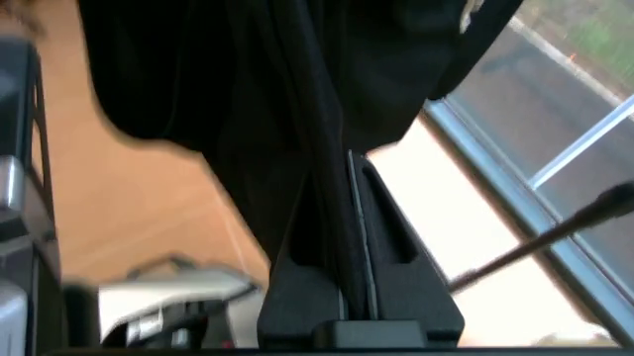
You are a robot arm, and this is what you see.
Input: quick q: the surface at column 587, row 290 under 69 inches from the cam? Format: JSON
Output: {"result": true}
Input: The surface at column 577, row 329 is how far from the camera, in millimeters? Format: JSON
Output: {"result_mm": 898}
